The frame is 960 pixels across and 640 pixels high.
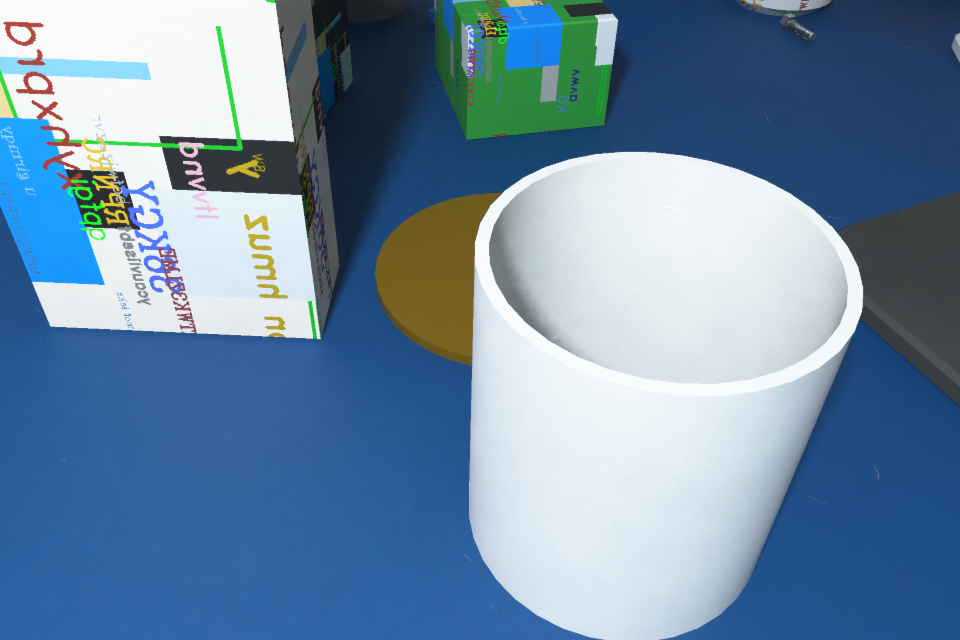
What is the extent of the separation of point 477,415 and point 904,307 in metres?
0.176

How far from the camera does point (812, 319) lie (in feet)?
0.682

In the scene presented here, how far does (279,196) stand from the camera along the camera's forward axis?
0.262 meters

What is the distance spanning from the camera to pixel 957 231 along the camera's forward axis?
33.8 centimetres

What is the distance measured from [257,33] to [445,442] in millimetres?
127

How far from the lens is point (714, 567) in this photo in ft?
0.680

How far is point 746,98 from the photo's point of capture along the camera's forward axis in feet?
1.412

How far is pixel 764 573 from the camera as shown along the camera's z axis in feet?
0.787

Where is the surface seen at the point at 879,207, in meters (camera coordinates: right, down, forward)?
(0.164, -0.046, 0.366)

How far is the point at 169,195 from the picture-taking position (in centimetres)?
26.3

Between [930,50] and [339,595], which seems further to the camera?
[930,50]

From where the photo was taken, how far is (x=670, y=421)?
168 mm

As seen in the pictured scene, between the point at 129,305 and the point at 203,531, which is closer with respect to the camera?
the point at 203,531

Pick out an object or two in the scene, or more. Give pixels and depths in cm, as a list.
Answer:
- bolt (796, 27): 47.8 cm
- box (525, 64): 37.7 cm

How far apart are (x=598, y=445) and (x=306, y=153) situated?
13.8 centimetres

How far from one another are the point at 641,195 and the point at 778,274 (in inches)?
1.54

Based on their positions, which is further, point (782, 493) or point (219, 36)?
point (219, 36)

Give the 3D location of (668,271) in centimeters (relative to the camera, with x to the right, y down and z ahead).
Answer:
(5.1, -1.3, 24.2)
